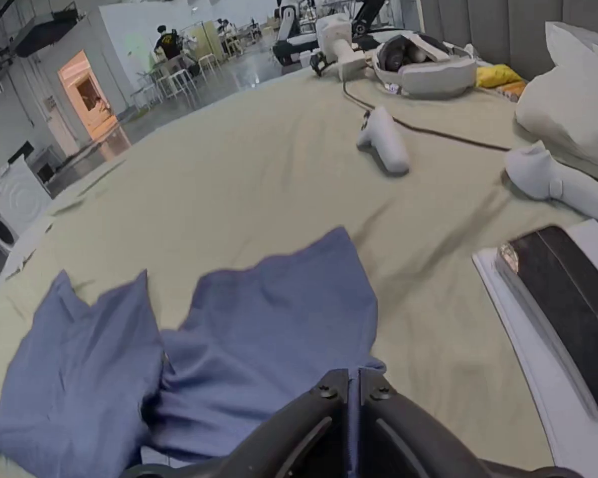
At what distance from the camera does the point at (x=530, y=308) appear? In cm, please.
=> Approx. 16.1 cm
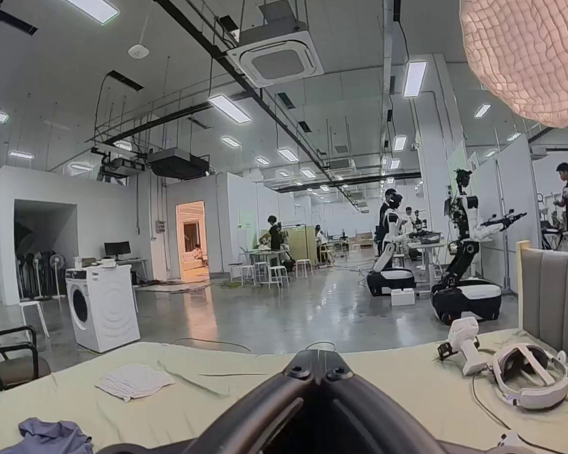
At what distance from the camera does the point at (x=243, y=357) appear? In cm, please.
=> Approx. 116.6 cm
